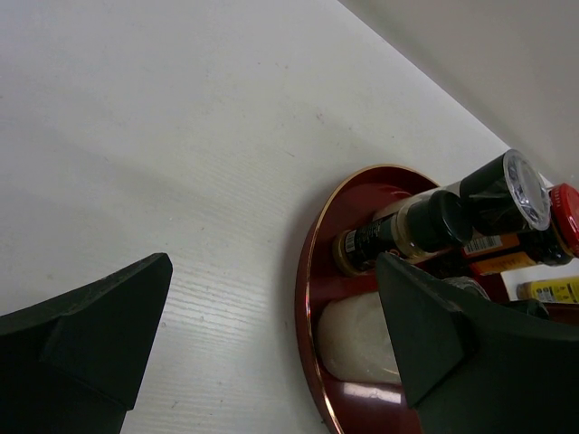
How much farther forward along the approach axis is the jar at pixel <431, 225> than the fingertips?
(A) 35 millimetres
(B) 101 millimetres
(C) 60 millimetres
(C) 60 millimetres
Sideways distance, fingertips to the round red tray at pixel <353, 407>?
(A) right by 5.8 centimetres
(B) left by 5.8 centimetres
(A) right by 5.8 centimetres
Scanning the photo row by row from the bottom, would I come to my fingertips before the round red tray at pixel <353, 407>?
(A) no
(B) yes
(A) no
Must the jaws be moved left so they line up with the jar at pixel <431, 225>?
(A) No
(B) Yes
(A) No
